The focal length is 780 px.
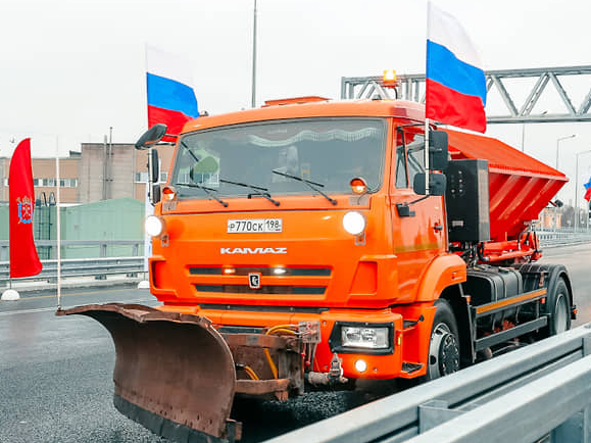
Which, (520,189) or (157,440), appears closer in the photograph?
(157,440)

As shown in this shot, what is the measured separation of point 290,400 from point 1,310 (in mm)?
8469

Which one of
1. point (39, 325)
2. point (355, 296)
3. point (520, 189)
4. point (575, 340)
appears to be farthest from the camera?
point (39, 325)

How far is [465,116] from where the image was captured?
770 centimetres

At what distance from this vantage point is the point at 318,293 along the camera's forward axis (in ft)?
18.2

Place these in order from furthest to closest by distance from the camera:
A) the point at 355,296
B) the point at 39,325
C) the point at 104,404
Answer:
the point at 39,325
the point at 104,404
the point at 355,296

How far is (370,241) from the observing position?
5445mm

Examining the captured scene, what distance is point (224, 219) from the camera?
19.3ft

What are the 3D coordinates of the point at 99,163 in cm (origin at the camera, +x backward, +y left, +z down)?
(-7494, 1900, -559)

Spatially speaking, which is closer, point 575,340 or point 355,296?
point 575,340

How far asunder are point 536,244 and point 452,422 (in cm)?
859

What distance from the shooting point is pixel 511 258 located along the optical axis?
30.0 ft

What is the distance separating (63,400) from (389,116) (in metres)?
3.71

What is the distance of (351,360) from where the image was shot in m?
5.35

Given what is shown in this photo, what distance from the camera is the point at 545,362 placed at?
157 inches

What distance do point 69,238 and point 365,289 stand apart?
28.0 m

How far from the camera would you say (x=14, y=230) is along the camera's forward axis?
42.8ft

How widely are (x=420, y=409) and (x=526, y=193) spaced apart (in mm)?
6880

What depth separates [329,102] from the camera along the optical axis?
633 cm

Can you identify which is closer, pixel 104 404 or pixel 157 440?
pixel 157 440

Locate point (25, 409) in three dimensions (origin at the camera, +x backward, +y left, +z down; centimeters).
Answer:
(-645, 227, 158)

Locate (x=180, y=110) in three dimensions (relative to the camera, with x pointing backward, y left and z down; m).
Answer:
(-14.47, 2.15, -2.07)

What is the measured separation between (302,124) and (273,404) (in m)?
2.43
